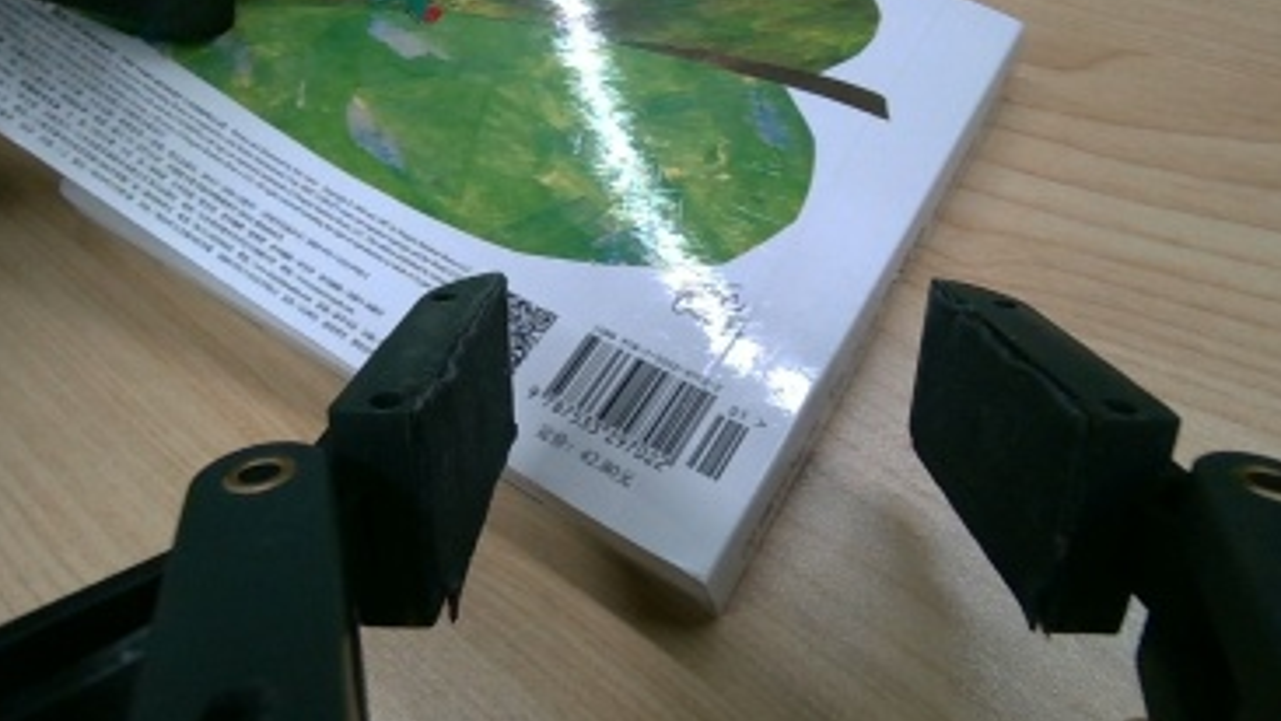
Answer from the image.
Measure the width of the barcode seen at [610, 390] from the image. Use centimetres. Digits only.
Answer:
1.4
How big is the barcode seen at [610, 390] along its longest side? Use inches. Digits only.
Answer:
0.9
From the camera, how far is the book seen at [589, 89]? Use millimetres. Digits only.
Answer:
149
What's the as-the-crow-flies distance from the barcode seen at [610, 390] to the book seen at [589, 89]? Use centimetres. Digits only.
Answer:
6.4
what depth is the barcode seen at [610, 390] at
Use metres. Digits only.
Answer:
0.118
